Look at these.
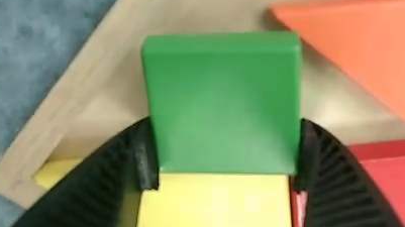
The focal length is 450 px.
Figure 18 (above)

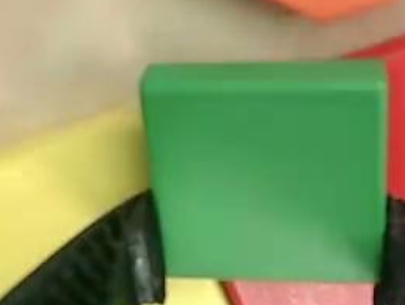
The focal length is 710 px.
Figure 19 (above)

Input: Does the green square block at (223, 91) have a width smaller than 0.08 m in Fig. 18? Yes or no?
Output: yes
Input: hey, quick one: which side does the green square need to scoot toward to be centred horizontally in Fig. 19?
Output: left
